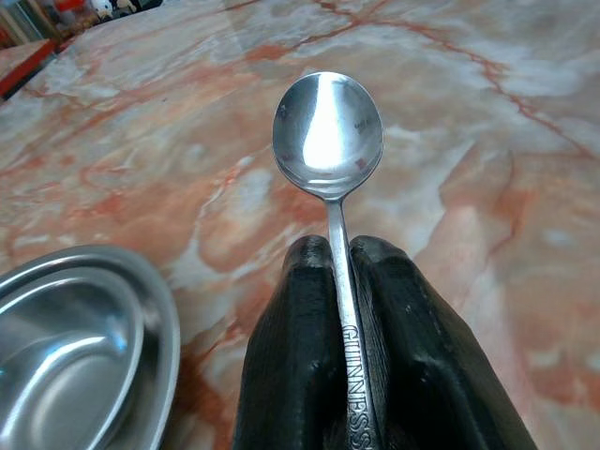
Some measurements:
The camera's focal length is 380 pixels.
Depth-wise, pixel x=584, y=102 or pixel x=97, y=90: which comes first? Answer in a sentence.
Comparing how far pixel x=584, y=102 and pixel x=97, y=90 are from the camera, the nearer is pixel x=584, y=102.

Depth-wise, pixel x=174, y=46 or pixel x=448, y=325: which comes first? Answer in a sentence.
Comparing how far pixel x=174, y=46 and pixel x=448, y=325 are from the camera, the nearer is pixel x=448, y=325.

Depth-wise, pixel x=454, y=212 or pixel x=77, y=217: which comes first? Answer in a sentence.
Comparing how far pixel x=454, y=212 and pixel x=77, y=217 are from the camera, the nearer is pixel x=454, y=212.

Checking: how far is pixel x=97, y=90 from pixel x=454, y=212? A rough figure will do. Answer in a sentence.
Pixel x=97, y=90 and pixel x=454, y=212 sit about 0.52 m from each other.

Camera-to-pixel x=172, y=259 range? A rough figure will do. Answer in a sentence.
Pixel x=172, y=259 has a depth from the camera of 0.27 m.

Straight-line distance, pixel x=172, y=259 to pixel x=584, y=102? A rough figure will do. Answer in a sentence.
The segment joining pixel x=172, y=259 and pixel x=584, y=102 has a length of 0.31 m.

